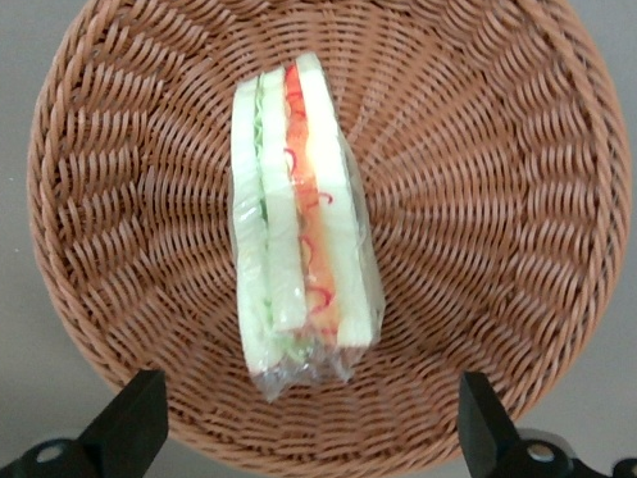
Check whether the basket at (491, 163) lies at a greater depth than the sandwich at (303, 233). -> Yes
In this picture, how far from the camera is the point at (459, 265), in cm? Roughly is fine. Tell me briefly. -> The estimated depth of the point at (459, 265) from the camera is 29 cm.
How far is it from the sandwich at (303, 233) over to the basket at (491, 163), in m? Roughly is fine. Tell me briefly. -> The sandwich at (303, 233) and the basket at (491, 163) sit about 0.13 m from each other.
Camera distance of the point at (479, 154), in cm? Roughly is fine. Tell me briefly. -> The point at (479, 154) sits 27 cm from the camera.
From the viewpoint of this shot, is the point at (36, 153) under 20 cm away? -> No
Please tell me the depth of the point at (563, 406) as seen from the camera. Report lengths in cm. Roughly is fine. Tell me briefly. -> The point at (563, 406) lies at roughly 32 cm from the camera.
